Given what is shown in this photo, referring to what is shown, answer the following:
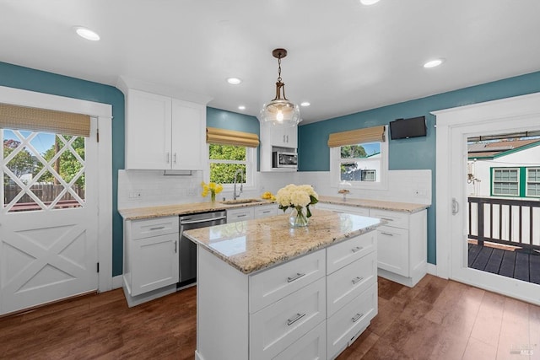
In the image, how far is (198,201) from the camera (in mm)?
3541

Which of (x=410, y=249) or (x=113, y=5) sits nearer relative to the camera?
(x=113, y=5)

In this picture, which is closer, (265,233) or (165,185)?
(265,233)

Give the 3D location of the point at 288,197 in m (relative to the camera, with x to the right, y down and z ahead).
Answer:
(0.14, 0.14, 1.81)

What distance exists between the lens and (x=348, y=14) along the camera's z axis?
159 cm

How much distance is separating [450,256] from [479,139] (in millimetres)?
1527

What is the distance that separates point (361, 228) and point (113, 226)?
2.78 metres

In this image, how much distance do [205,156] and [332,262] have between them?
2.33 m

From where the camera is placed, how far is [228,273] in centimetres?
134

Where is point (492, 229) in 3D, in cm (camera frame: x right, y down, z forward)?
(352, 79, 373)

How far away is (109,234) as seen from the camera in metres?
2.80

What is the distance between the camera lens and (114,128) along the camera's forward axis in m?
2.84

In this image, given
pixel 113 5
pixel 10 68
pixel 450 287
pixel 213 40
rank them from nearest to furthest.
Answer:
pixel 113 5
pixel 213 40
pixel 10 68
pixel 450 287

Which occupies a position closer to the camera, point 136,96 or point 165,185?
point 136,96

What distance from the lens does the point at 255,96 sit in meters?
3.21

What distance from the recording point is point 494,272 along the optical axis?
2848mm

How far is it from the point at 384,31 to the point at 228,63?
1.36m

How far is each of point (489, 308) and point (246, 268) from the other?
2817 millimetres

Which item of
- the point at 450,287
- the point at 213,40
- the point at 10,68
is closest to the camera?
the point at 213,40

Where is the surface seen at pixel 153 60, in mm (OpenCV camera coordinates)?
(-1089, -1125, 2215)

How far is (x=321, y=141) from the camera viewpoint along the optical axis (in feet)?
15.3

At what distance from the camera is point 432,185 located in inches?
125

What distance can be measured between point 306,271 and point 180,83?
8.14ft
